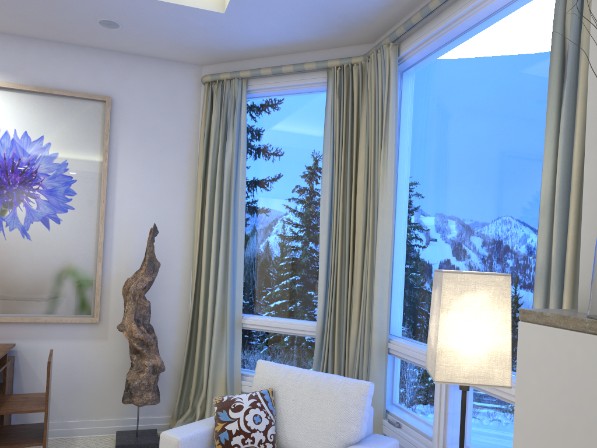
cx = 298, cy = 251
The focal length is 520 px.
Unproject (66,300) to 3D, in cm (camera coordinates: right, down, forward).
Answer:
(-147, 31, 328)

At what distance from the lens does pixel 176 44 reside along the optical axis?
10.5 ft

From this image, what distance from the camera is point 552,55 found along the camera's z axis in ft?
5.28

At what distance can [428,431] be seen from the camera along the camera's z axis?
232cm

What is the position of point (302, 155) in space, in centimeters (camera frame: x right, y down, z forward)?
(2, -61, 329)

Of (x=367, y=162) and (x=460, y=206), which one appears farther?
(x=367, y=162)

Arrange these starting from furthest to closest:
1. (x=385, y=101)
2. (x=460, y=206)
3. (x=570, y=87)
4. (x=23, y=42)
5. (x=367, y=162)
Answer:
(x=23, y=42), (x=367, y=162), (x=385, y=101), (x=460, y=206), (x=570, y=87)

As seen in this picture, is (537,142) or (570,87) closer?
(570,87)

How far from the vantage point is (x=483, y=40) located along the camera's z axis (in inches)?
86.5

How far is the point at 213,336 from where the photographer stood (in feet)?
10.9

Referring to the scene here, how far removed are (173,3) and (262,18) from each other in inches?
18.4

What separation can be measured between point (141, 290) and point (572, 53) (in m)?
2.58

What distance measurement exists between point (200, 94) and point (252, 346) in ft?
5.71

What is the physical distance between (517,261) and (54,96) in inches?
113

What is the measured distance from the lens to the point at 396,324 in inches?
109

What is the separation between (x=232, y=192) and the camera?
131 inches

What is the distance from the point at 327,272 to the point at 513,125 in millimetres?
1407

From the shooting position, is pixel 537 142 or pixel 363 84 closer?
pixel 537 142

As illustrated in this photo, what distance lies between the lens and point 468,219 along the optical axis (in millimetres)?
2228

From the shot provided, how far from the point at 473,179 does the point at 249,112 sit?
177 cm

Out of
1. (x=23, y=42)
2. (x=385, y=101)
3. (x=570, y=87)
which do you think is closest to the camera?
(x=570, y=87)

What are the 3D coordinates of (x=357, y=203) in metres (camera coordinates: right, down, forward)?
(0.33, -0.27, 2.95)

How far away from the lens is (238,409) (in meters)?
2.28
